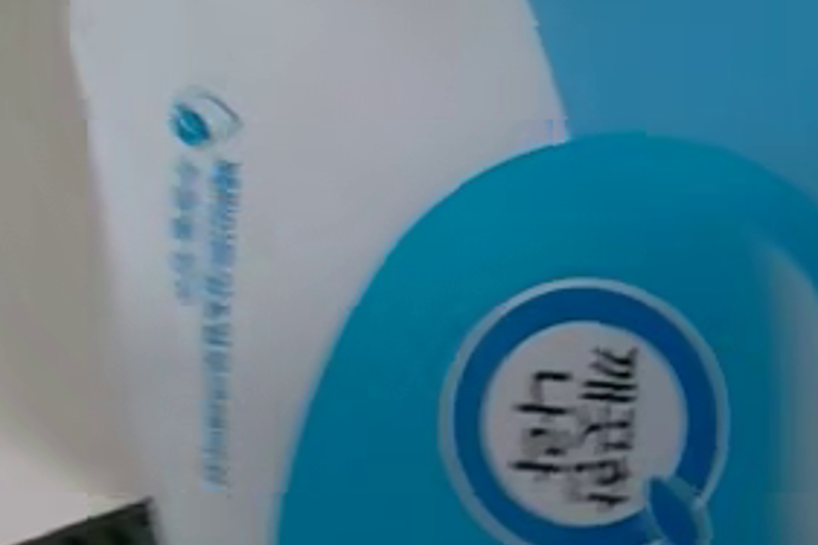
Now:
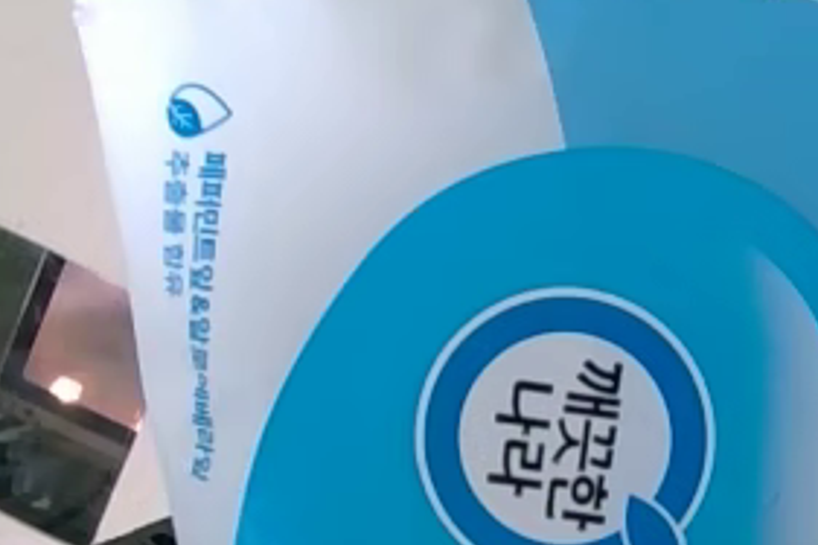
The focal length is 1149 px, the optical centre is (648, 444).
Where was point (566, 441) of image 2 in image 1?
moved
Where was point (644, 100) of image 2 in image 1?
moved
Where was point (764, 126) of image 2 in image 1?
moved
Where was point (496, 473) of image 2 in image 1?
moved
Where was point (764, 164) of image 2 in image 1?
moved
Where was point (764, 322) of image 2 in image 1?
moved
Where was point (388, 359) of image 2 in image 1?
moved
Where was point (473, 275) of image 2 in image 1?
moved
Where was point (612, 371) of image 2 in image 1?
moved
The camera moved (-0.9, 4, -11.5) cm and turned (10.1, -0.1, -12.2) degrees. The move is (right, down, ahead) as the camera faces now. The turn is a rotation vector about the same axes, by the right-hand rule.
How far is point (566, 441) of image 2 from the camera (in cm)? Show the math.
Same point in image 1: it moved, so can't triangulate
Depth by eye ≈ 7.4 cm
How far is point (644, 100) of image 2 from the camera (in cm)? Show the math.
Same point in image 1: it moved, so can't triangulate
Depth by eye ≈ 7.2 cm
